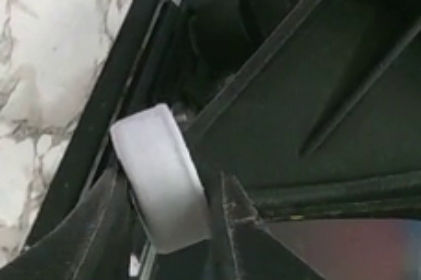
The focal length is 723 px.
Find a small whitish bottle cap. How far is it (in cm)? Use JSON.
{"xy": [163, 175], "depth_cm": 14.6}
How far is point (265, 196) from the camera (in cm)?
15.8
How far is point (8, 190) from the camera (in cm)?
44.5
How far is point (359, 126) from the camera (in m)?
0.166
